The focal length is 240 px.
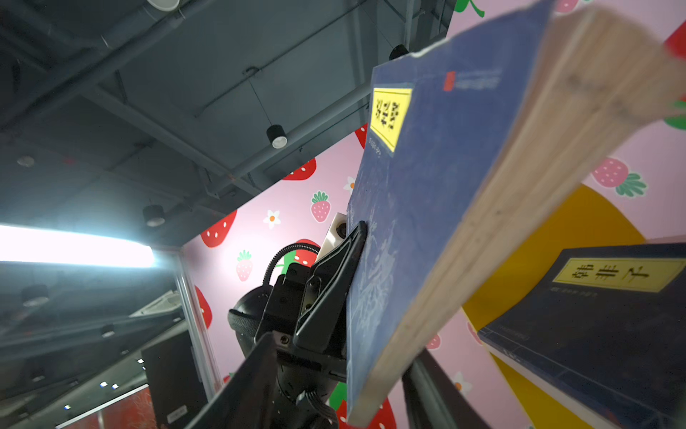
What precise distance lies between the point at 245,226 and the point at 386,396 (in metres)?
0.808

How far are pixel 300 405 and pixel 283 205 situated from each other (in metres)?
0.659

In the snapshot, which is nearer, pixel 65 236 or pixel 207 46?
pixel 65 236

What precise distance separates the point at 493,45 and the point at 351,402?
114 millimetres

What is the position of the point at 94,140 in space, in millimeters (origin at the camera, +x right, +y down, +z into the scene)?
(-2216, -589, 2179)

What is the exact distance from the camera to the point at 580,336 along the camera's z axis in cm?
16.1

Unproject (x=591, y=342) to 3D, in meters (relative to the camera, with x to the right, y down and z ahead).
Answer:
(0.160, 0.079, 0.152)

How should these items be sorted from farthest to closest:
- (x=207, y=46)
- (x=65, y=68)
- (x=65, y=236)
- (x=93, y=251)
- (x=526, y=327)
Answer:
(x=207, y=46) → (x=65, y=68) → (x=93, y=251) → (x=65, y=236) → (x=526, y=327)

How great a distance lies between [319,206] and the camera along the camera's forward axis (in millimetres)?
788

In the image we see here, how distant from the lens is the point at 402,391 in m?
0.625

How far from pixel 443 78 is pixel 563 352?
0.625ft

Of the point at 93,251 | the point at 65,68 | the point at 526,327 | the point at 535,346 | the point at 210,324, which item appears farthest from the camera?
the point at 65,68

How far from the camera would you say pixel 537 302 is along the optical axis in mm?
233

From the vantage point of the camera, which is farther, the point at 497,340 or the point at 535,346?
the point at 497,340

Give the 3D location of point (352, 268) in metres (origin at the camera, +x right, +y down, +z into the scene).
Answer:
(0.008, 0.034, 0.147)

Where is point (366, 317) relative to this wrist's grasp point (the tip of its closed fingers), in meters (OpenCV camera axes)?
(0.013, -0.007, 0.008)

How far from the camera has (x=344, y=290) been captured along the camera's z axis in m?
0.149

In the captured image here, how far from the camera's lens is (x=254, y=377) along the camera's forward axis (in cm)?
7.0

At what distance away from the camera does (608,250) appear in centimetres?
21.0

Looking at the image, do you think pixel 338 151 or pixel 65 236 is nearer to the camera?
pixel 65 236

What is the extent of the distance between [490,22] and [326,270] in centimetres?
16.2

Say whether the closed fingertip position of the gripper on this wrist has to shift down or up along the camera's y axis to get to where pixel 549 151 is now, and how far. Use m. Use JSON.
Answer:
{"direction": "up", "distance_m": 0.061}

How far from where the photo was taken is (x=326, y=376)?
174mm

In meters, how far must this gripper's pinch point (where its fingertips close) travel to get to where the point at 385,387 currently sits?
0.022

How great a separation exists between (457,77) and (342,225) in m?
0.199

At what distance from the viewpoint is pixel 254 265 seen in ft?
2.570

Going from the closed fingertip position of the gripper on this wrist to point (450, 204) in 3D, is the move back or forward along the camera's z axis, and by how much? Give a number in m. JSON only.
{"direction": "back", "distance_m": 0.035}
